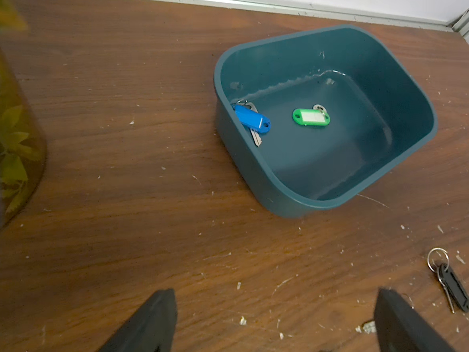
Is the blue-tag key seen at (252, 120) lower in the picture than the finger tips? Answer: no
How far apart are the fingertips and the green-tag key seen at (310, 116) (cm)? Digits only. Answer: 25.2
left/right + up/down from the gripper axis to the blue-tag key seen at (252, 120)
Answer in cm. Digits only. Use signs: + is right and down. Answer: -1.9, 2.6
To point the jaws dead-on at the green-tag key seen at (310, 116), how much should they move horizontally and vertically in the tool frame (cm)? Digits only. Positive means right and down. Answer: 4.9, 3.5
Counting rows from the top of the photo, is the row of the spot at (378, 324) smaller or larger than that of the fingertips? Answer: larger
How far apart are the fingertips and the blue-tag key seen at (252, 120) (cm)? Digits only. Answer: 21.2
